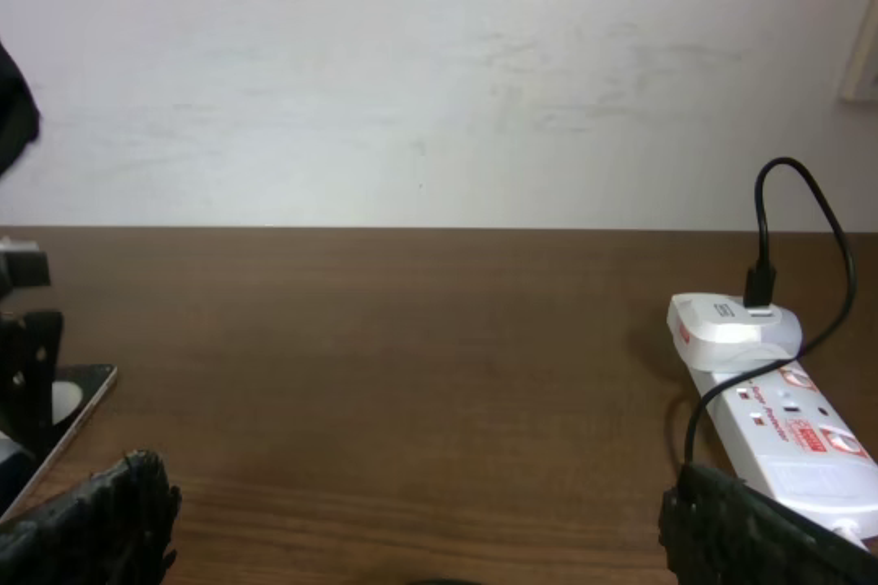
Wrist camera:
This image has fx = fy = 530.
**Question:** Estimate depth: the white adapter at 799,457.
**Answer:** The range from the camera to the white adapter at 799,457 is 10.8 inches.

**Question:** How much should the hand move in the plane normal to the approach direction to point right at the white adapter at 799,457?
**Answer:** The sideways and vertical offset from the gripper's axis to the white adapter at 799,457 is 7.7 inches to the right and 4.8 inches down.

